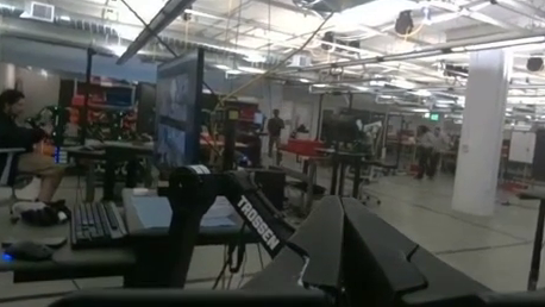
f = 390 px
distance camera point <478, 105>
a: 1.42 m
b: 0.79 m
c: 4.59 m
d: 2.55 m
c
please estimate depth for point <30, 135>
a: 13.72 m
b: 7.42 m
c: 4.01 m
d: 2.17 m
c
how far is point <478, 105> from point <417, 284> in real life
a: 5.24 m
b: 2.73 m
a
depth of point <542, 105>
a: 2.11 m
b: 4.63 m
b
How far into the scene is point <267, 44>, counting from the camera?
a: 1.52 m
b: 5.02 m
c: 9.11 m
d: 2.77 m
b
I'd like the distance from the camera to point <512, 120>.
a: 9.38 m
b: 4.81 m
c: 2.46 m
d: 18.30 m
b
